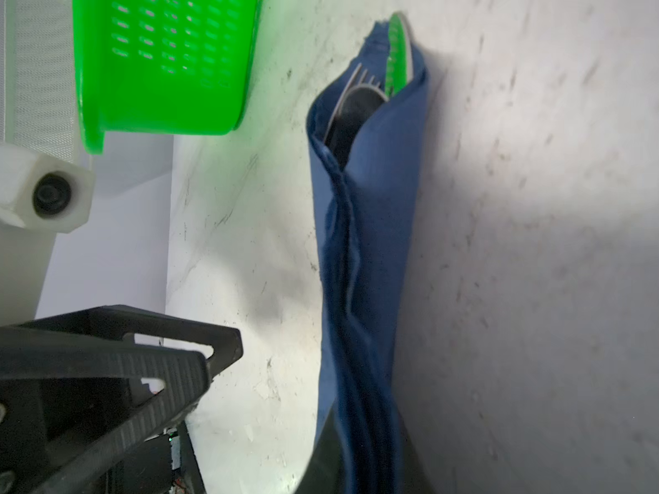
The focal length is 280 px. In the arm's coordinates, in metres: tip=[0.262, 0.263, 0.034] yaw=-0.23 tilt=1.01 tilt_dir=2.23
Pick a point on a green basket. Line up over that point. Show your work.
Green basket: pixel (162, 54)
Spot straight below the gripper: (390, 389)
Error right in the picture ≈ -0.134 m
Error up in the picture ≈ 0.172 m
Picture right, in the arm's axes = (cos(yaw), sin(yaw)) = (cos(-0.23), sin(-0.23)) = (0.974, -0.228)
Picture up, in the arm's axes = (-sin(yaw), cos(yaw)) = (0.228, 0.974)
Move = error right * picture right + error up * picture up = -0.134 * (0.974, -0.228) + 0.172 * (0.228, 0.974) = (-0.091, 0.198) m
Goal = tip + move = (0.262, 0.263) + (-0.091, 0.198) = (0.171, 0.461) m
Distance to move = sqrt((-0.091)^2 + 0.198^2) = 0.218 m
Already lined up (within 0.02 m)? 0.218 >= 0.02, so no
